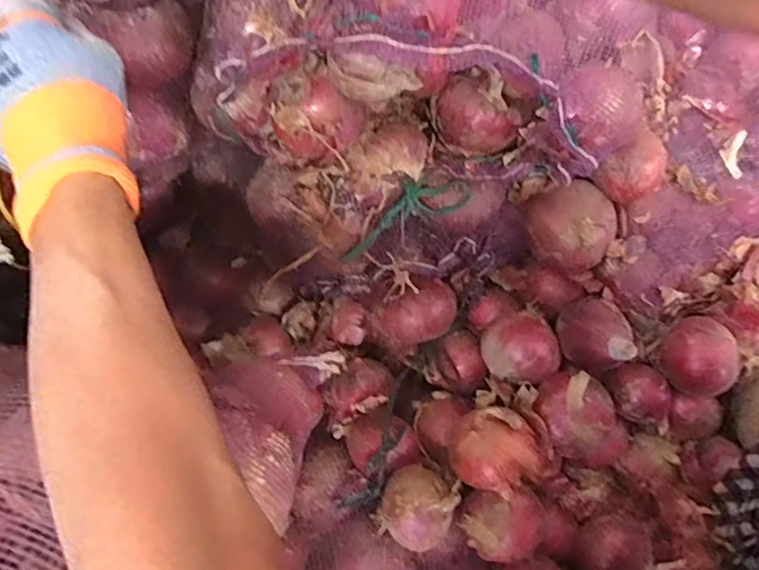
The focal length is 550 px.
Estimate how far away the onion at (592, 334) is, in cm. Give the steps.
Endpoints: (583, 298), (607, 368)
True size ≈ 8.1 cm
Apparent size = √((607 - 583)² + (368 - 298)²) = 74 px
Distance from the camera = focal length × true size / apparent size = 550 × 8.1 / 74 = 60.2 cm
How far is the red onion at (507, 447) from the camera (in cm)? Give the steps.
Endpoints: (449, 453), (553, 453)
True size ≈ 10.8 cm
Apparent size = 553 - 449 = 104 px
Distance from the camera = focal length × true size / apparent size = 550 × 10.8 / 104 = 57.1 cm
